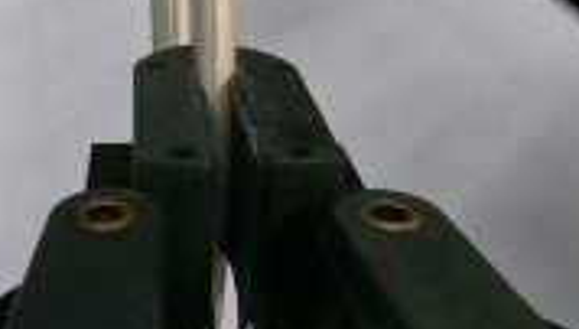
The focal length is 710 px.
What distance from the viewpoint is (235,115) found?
0.327 ft

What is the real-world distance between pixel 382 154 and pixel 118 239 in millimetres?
292

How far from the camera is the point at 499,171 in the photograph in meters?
0.393

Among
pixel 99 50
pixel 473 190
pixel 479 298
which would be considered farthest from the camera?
pixel 473 190

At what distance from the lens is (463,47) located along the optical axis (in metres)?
0.444

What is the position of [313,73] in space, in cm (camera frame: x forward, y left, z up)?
(36.6, -1.1, 4.7)

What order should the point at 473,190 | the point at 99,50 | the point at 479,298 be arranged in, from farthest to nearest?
the point at 473,190
the point at 99,50
the point at 479,298

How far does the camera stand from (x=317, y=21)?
39.1 centimetres

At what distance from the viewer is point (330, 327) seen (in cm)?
8.6

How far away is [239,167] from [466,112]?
33.2cm

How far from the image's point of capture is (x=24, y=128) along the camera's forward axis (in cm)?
26.5

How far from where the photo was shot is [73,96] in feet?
0.936

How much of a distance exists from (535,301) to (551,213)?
62 mm

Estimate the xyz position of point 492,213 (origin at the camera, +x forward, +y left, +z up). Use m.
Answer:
(0.372, -0.097, -0.023)

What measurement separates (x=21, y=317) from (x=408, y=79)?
1.168ft

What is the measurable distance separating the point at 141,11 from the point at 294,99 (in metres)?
0.252

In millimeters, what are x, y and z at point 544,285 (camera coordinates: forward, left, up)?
(361, -117, -55)

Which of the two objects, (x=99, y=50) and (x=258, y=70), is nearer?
(x=258, y=70)

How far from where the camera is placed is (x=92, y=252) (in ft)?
0.228

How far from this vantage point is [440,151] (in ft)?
1.244
